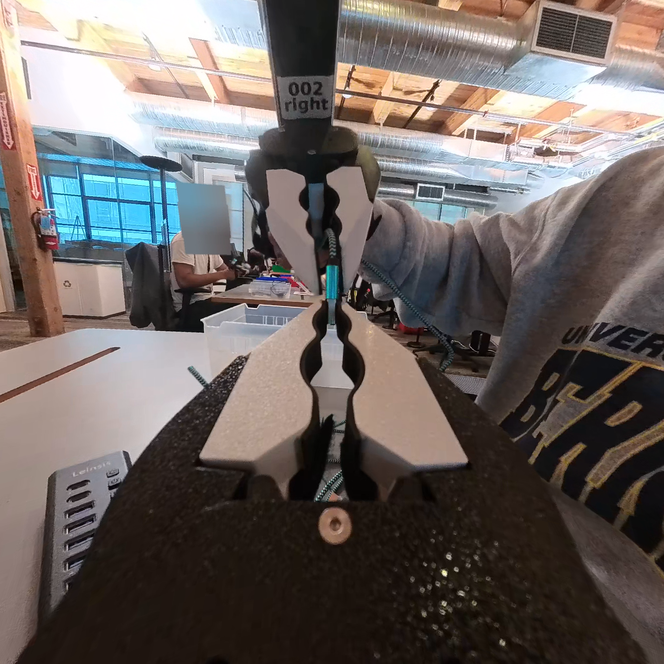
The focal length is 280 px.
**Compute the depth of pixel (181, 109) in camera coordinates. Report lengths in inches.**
154.3 inches

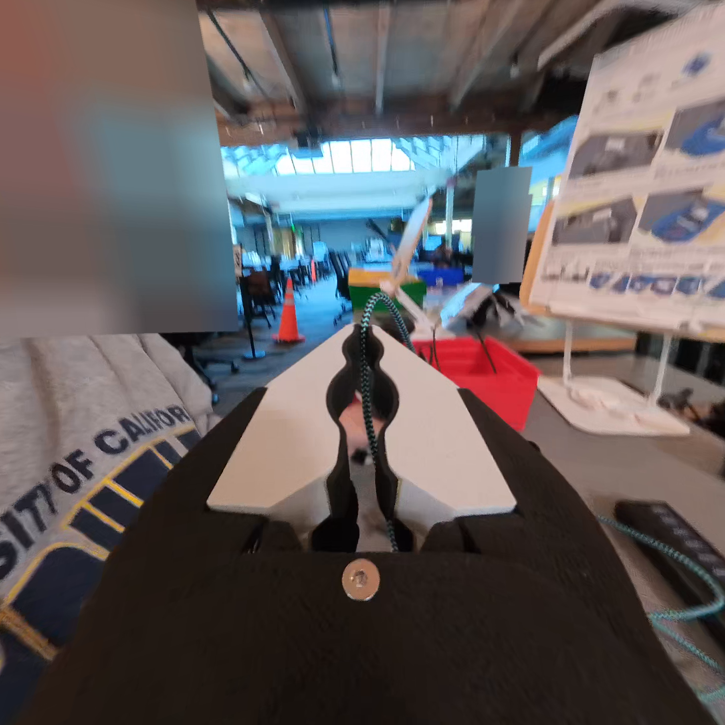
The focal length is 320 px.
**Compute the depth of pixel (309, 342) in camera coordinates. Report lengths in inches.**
149.8 inches

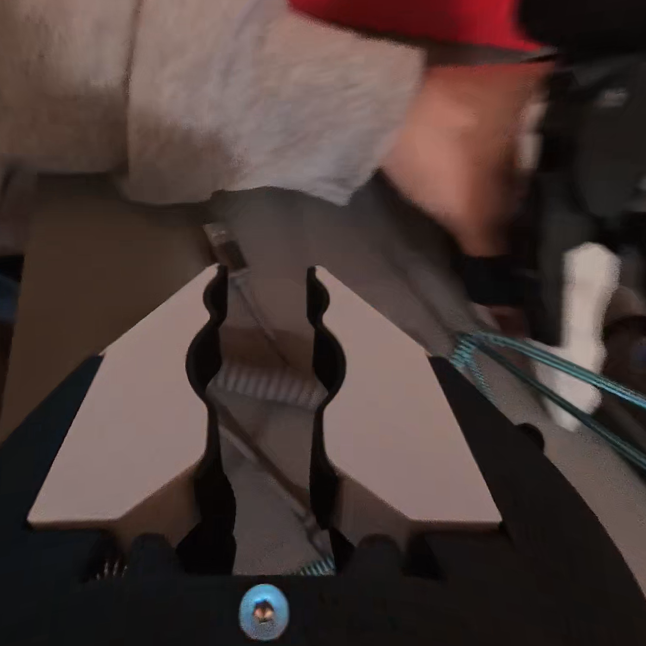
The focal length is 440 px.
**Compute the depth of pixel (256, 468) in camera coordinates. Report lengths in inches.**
7.9 inches

